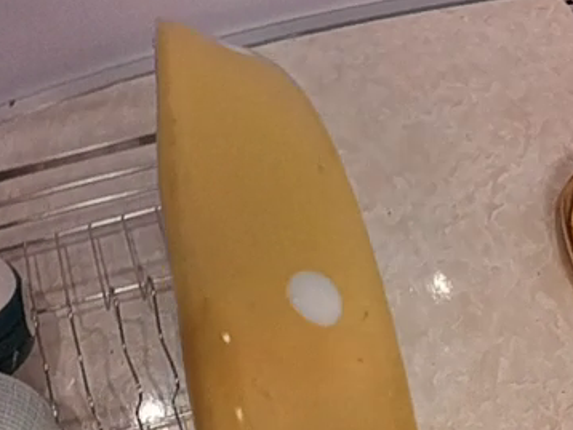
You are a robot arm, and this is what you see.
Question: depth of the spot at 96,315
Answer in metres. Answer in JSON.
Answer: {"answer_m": 0.454}

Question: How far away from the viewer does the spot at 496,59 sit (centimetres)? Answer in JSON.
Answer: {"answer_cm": 63.2}

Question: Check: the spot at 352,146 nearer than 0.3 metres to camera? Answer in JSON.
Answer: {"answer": false}

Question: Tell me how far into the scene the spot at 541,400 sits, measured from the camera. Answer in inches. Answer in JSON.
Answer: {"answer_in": 18.3}

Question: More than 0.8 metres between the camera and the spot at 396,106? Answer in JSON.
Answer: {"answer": false}

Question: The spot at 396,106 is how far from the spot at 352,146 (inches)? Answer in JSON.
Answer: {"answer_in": 2.9}

